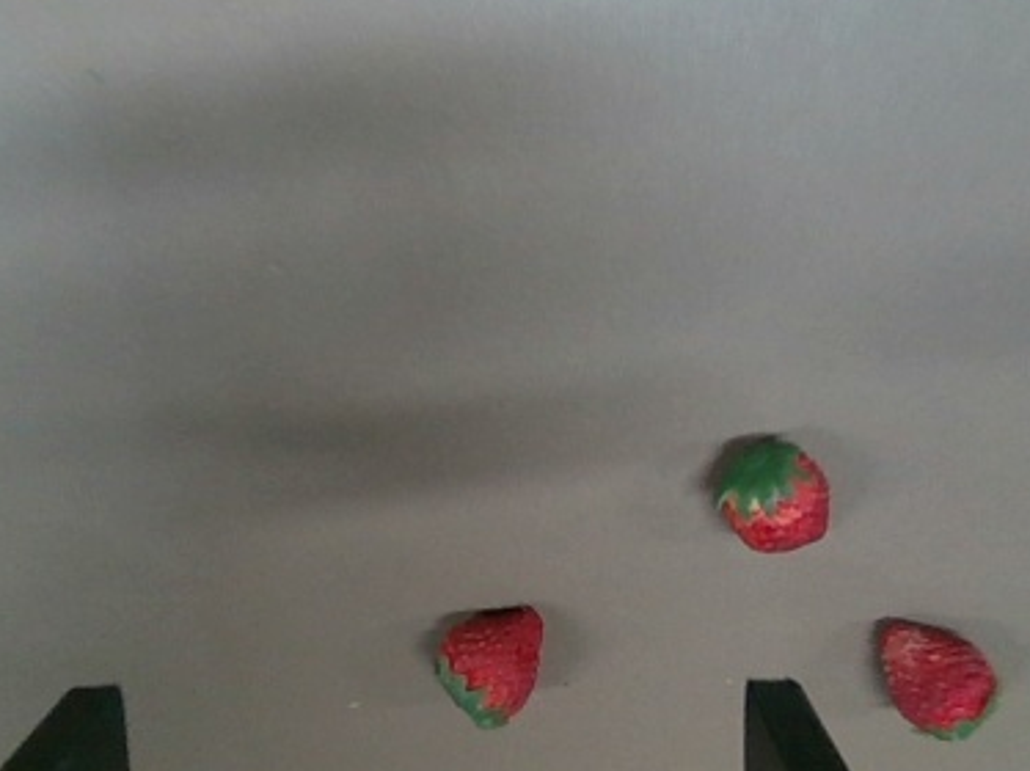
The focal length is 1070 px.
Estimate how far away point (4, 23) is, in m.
0.300
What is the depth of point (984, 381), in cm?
32.0
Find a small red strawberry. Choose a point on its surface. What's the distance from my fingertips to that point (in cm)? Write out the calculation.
Where the fingertips would meet: at (438, 703), depth ≈ 16.4 cm
Small red strawberry: at (491, 648), depth ≈ 33.0 cm
Ahead = object depth - fingertip depth = 33.0 - 16.4 = 16.6 cm
Right of the fingertips ≈ 0.6 cm
Down from the fingertips ≈ 4.4 cm
Distance = √(ahead² + right² + down²) = √(16.6² + 0.6² + 4.4²) = 17.2 cm
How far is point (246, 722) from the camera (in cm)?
36.3
